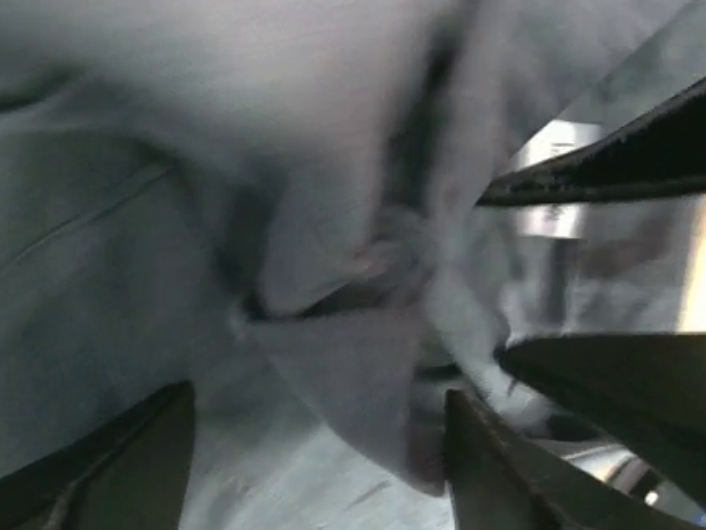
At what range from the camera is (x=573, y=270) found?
187 millimetres

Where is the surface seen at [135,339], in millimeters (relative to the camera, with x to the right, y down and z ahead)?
(-44, 15, 131)

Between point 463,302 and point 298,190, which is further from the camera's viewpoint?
point 463,302

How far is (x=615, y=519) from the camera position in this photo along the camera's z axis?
7.6 centimetres

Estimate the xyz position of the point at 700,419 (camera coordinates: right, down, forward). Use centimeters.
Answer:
(5.9, 2.6, 10.9)

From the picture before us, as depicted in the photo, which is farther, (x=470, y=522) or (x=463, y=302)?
(x=463, y=302)

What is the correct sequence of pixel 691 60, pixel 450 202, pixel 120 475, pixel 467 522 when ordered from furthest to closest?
1. pixel 691 60
2. pixel 450 202
3. pixel 467 522
4. pixel 120 475

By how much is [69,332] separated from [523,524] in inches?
3.49

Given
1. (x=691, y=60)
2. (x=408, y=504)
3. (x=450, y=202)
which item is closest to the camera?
(x=450, y=202)

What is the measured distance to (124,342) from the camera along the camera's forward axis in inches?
5.12

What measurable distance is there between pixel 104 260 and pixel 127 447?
3.7 centimetres

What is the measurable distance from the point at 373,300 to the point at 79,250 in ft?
0.198

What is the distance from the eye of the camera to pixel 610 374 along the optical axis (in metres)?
0.134

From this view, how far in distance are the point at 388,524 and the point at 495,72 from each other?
12.7 centimetres

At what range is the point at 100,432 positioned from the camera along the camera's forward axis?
0.360ft

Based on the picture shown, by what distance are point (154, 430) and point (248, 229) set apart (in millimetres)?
43

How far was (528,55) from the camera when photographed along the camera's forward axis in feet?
0.489

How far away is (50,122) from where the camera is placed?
0.106m

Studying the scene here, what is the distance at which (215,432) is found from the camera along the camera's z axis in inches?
5.93

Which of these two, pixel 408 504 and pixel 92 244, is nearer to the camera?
pixel 92 244

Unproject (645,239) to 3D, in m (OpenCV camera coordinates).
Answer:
(0.083, -0.007, 0.184)

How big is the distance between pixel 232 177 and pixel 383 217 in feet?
0.107

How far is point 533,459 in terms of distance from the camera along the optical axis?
9.9 centimetres
